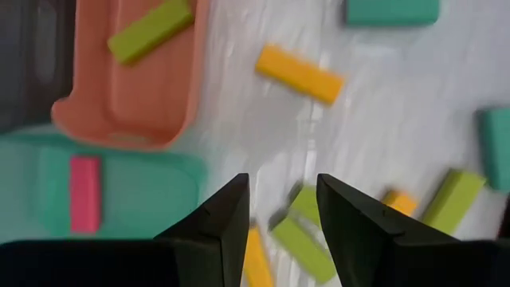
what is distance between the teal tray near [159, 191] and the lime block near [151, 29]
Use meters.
roughly 0.153 meters
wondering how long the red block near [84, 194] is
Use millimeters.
roughly 77 millimeters
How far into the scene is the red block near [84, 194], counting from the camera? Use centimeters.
roughly 24.7 centimeters
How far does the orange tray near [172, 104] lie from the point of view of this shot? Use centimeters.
roughly 24.9 centimeters
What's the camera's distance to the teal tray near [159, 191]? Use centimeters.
roughly 26.2 centimeters
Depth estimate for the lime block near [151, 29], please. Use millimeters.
roughly 224 millimeters
